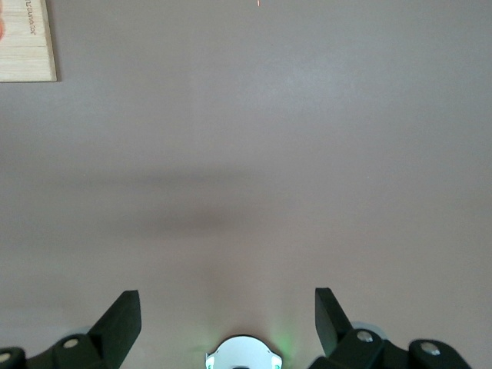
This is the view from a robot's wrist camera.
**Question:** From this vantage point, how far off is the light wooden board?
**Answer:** Looks like 22.9 inches.

